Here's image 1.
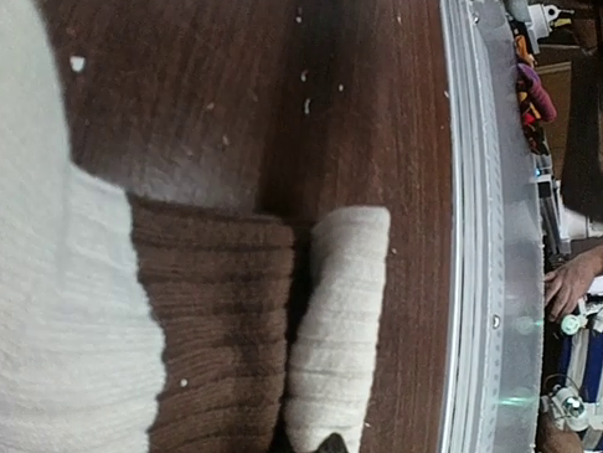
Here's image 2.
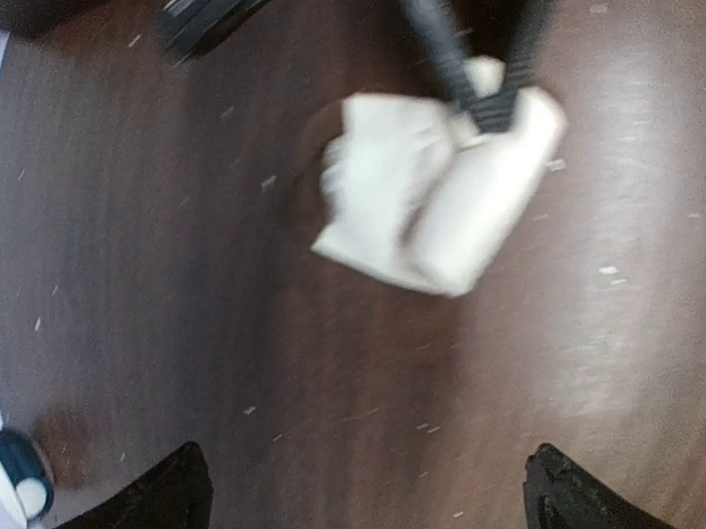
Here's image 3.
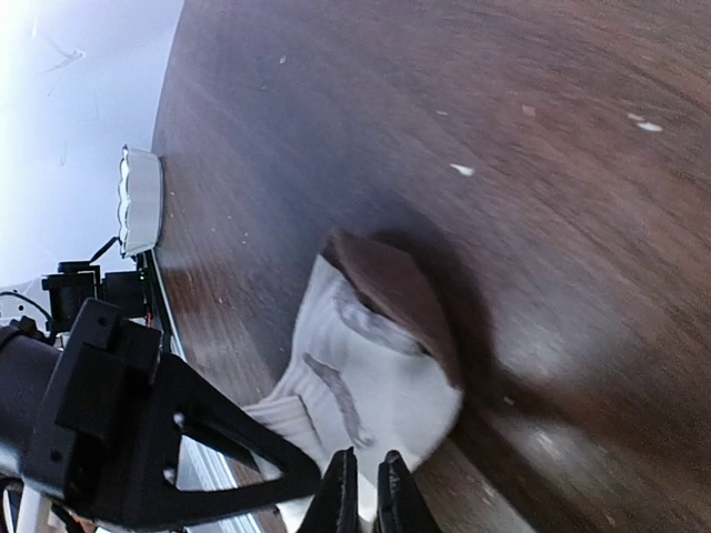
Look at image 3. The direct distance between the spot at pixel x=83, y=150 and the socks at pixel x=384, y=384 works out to sixty centimetres.
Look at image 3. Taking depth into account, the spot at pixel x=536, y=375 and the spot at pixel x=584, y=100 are six centimetres apart.
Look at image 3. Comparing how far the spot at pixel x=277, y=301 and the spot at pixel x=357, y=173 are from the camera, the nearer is the spot at pixel x=357, y=173.
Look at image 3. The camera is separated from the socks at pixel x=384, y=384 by eleven centimetres.
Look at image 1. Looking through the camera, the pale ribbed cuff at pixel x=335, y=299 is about nine centimetres away.
